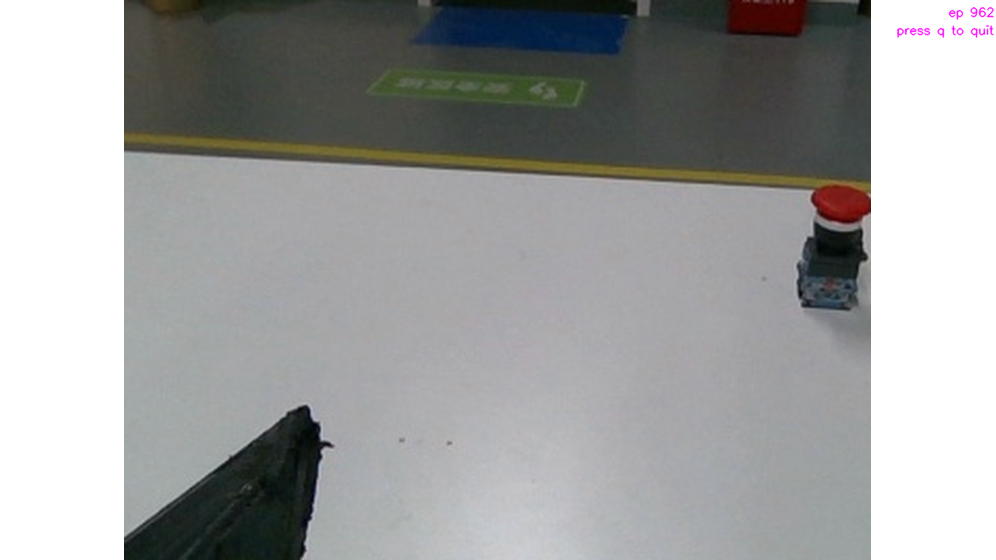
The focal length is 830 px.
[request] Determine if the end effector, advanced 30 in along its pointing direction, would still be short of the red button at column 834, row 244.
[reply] no
